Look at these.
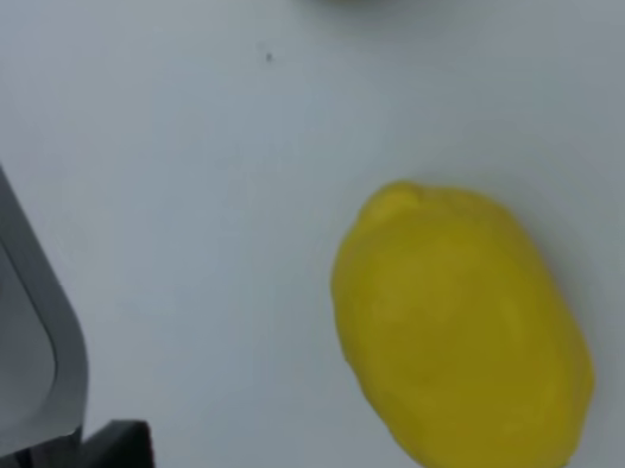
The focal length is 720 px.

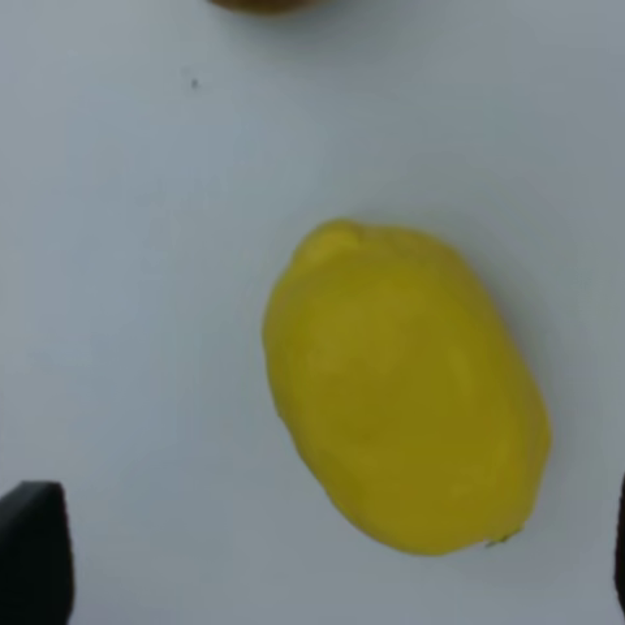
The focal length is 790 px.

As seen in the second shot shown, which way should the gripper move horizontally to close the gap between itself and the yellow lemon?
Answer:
Right
